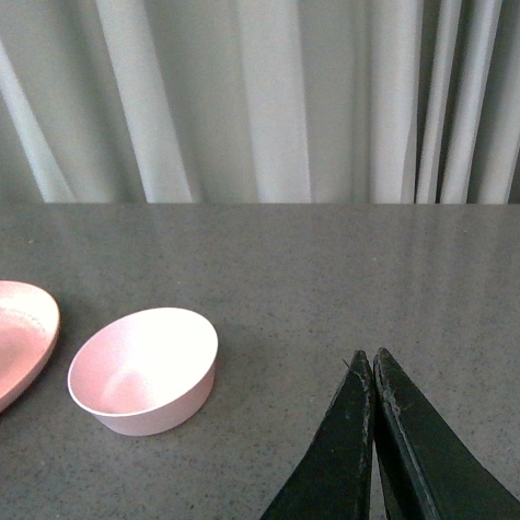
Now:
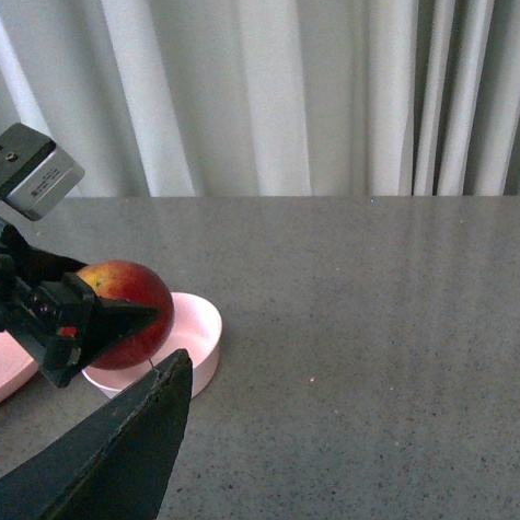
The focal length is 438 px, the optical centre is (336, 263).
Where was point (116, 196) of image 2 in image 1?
[112, 202]
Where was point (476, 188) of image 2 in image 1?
[481, 196]
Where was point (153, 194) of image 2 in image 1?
[150, 200]
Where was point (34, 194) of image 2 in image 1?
moved
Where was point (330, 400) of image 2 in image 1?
hidden
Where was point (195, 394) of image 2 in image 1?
[190, 416]
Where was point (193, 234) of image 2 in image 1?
[189, 243]
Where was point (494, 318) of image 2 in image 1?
[500, 334]
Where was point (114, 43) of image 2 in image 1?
[109, 45]
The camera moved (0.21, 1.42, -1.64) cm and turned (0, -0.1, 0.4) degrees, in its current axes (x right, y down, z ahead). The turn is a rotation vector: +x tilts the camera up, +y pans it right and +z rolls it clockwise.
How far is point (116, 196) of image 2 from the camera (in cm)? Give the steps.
Match in image 1: (112, 202)
Lens distortion: small
Corrected for the turn = (112, 202) rotated by (0, 0.1, -0.4) degrees = (113, 204)
Parallax in y = 204 - 196 = 8 px, too small to triangulate
Depth by eye ≈ 73.3 cm
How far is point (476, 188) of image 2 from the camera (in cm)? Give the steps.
Match in image 1: (481, 196)
Lens distortion: small
Corrected for the turn = (481, 196) rotated by (0, 0.1, -0.4) degrees = (481, 195)
Parallax in y = 195 - 188 = 7 px, too small to triangulate
Depth by eye ≈ 71.7 cm
